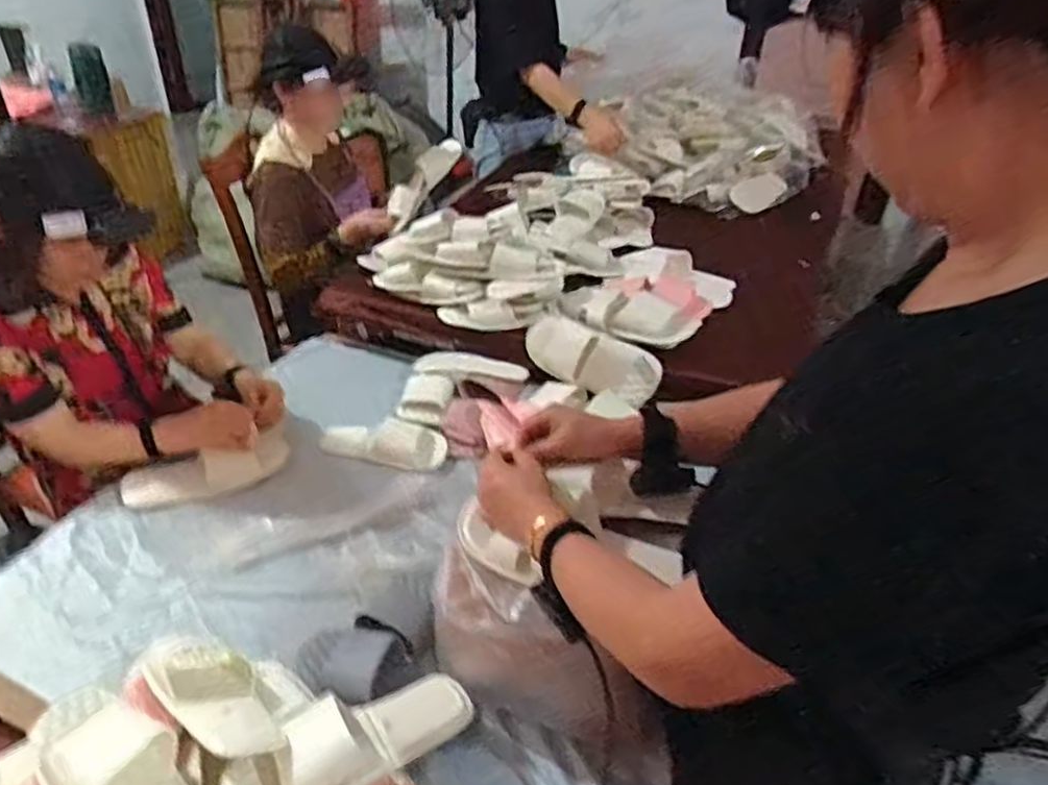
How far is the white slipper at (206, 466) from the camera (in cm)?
118.3
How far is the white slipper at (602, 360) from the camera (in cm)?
131.0
